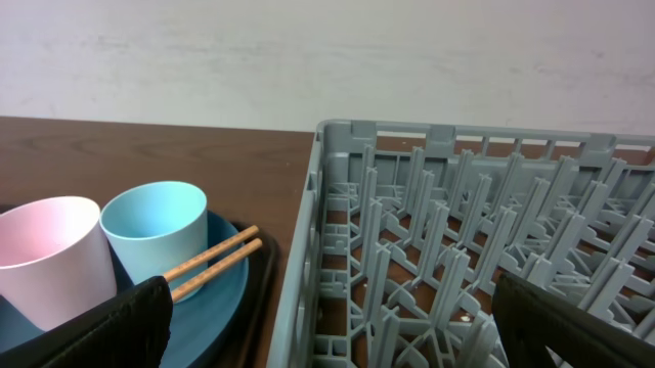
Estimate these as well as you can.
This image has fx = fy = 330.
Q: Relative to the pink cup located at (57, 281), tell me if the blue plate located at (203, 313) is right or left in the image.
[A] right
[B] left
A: [A]
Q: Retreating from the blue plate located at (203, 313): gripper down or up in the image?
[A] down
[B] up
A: [B]
